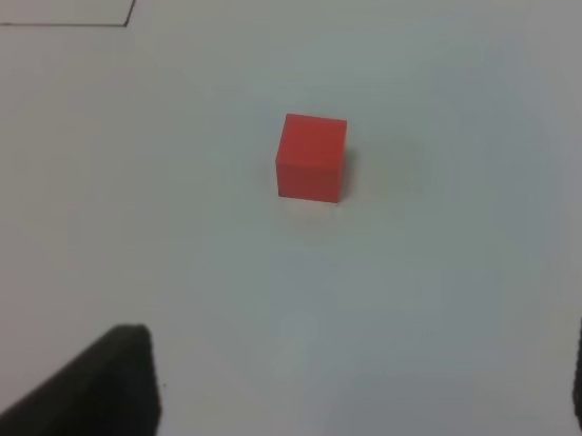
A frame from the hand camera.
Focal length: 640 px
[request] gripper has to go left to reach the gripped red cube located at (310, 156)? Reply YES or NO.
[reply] YES
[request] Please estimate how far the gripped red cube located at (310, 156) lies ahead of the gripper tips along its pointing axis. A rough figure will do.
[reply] 26 centimetres
